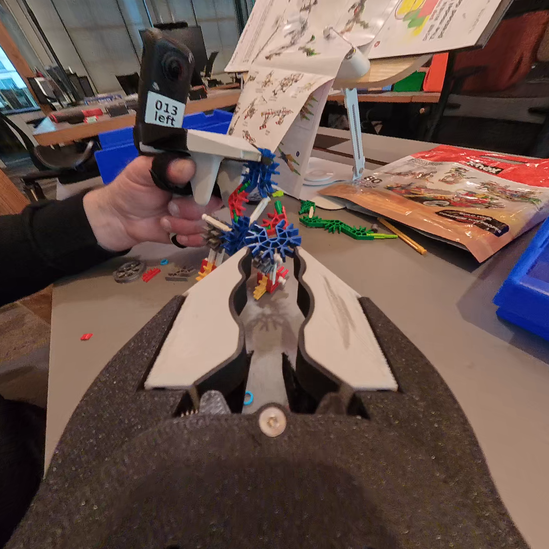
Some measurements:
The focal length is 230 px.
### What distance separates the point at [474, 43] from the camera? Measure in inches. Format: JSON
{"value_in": 7.6}

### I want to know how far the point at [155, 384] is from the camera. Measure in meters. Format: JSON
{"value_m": 0.062}

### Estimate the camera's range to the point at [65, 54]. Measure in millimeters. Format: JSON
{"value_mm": 4675}

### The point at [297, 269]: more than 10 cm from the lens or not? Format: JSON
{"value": true}

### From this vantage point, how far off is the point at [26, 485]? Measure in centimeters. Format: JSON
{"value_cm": 22.2}

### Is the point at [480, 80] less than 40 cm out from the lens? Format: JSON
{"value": false}

